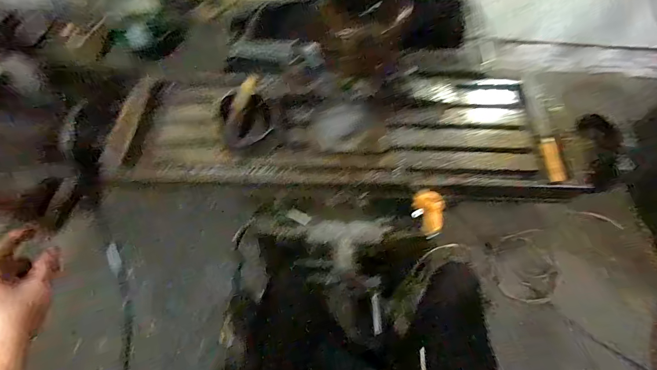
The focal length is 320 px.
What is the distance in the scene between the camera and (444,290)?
642mm

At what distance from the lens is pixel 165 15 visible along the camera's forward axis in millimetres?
1317

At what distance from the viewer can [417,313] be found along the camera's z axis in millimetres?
649

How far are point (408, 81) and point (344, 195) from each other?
24.2cm

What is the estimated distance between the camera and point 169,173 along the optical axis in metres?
0.56

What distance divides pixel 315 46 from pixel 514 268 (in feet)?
1.68

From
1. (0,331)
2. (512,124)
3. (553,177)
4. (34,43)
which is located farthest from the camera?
(34,43)

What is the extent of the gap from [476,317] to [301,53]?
0.57m

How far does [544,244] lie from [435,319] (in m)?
0.24

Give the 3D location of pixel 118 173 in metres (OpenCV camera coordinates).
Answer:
(-0.343, -0.018, 0.530)

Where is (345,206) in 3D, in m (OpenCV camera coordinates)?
(0.034, 0.043, 0.655)

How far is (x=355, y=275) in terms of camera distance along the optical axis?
0.66 meters

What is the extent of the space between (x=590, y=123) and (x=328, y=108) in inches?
20.30

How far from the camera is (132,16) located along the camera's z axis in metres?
1.23

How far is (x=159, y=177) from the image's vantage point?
550 millimetres

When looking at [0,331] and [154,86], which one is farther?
[154,86]

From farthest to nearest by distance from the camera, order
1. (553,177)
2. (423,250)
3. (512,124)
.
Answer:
(423,250), (512,124), (553,177)

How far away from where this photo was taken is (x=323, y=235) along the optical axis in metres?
0.66

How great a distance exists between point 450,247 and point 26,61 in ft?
4.77

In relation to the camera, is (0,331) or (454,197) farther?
(454,197)

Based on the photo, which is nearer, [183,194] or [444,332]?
[183,194]

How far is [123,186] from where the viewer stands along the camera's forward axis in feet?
1.71

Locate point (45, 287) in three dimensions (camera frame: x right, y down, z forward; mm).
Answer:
(-298, 108, 342)
